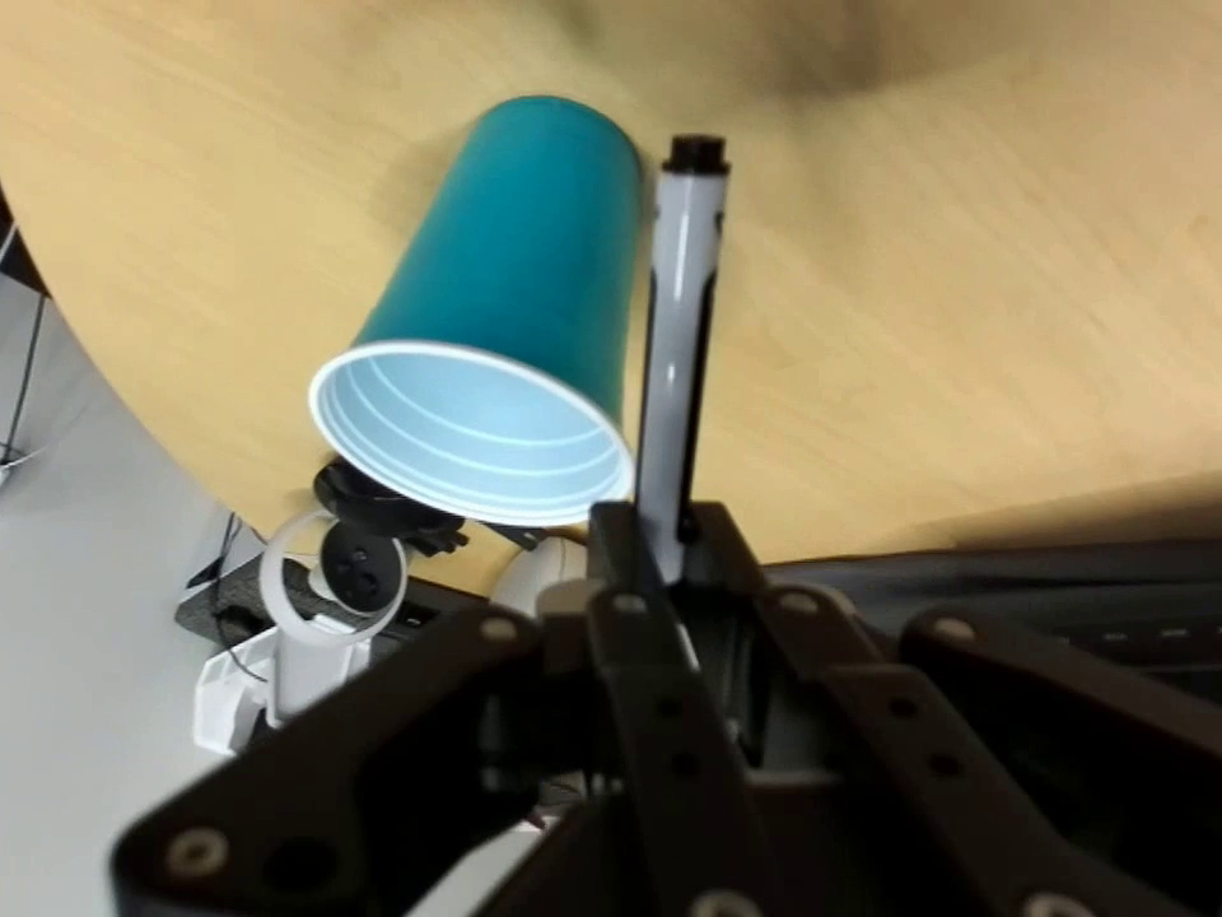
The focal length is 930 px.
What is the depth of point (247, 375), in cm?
52.8
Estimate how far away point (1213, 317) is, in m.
0.313
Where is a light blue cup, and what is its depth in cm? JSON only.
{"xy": [463, 403], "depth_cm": 32.2}
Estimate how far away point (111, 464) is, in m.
1.854
